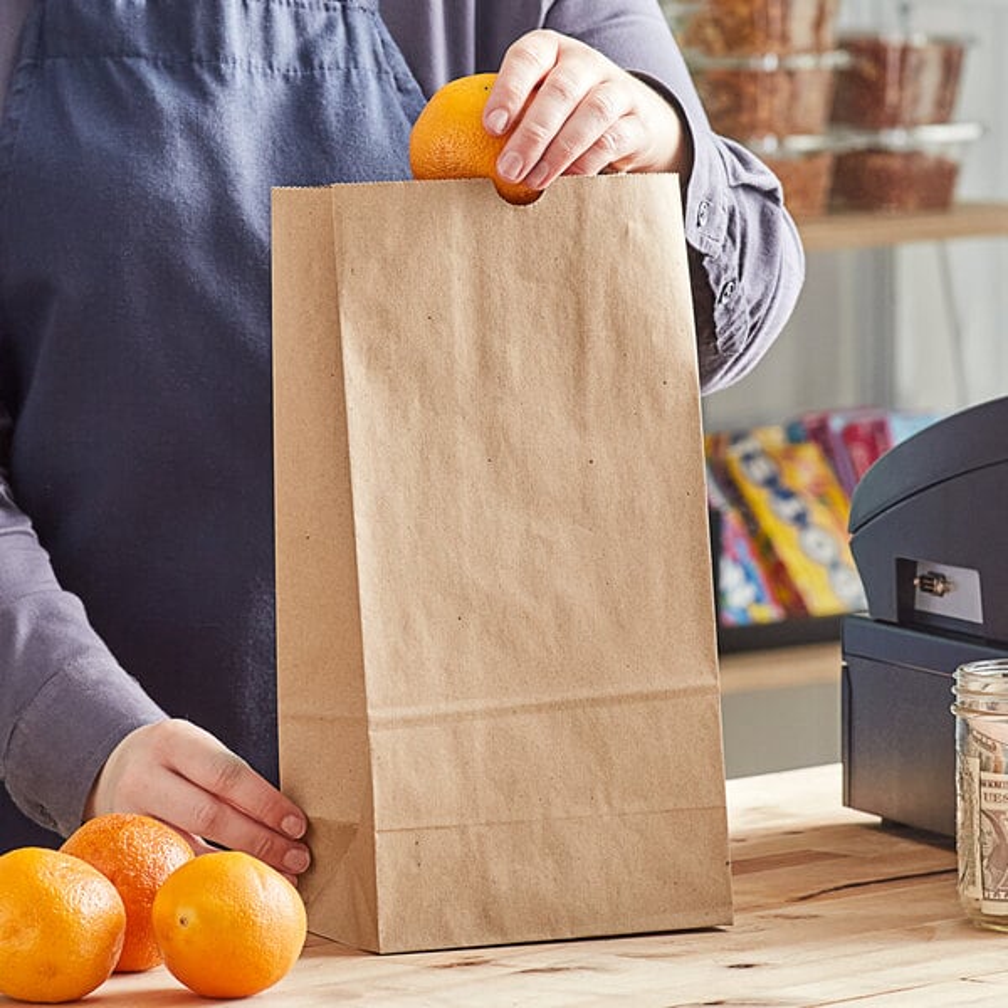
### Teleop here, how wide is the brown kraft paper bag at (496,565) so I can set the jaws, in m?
0.194 m

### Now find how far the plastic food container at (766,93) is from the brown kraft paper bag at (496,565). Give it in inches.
53.5 in

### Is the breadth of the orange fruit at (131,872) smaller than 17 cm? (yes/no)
yes

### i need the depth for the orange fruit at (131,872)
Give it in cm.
143.1 cm

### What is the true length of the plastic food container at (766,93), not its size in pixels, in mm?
116 mm

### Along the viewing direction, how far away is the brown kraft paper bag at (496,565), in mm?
1460 mm

